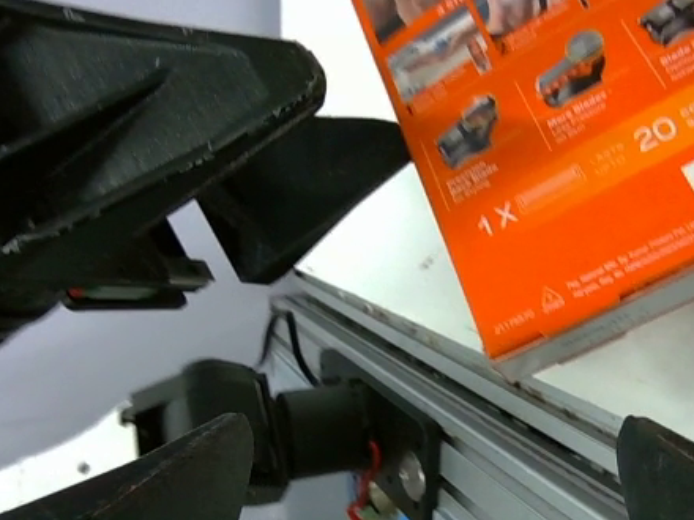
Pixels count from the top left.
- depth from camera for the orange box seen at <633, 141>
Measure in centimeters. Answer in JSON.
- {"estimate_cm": 15.1}
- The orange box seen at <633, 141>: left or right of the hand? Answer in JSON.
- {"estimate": "right"}
